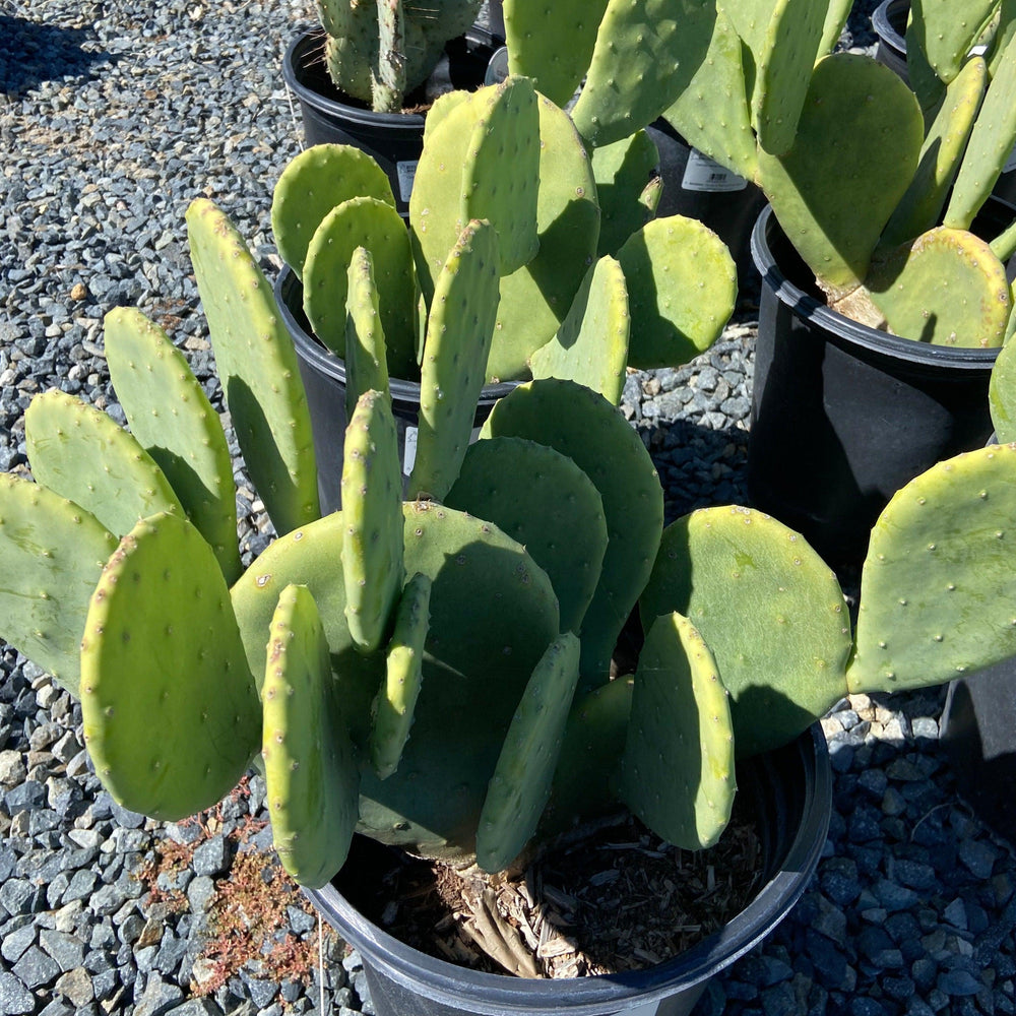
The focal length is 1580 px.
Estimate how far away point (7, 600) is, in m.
0.985
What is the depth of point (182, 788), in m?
0.935
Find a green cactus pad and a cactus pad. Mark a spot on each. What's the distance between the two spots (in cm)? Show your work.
Green cactus pad: at (455, 660), depth ≈ 103.0 cm
Cactus pad: at (254, 369), depth ≈ 102.2 cm
Gap across the image ≈ 22.9 cm
Depth gap = 103.0 - 102.2 = 0.8 cm
Distance = √(gap across the image² + depth gap²) = √(22.9² + 0.8²) = 22.9 cm
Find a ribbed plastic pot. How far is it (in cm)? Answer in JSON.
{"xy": [847, 407], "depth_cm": 154.0}
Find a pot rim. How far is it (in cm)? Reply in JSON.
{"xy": [851, 326], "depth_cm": 147.1}
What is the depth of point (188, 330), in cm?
189.9
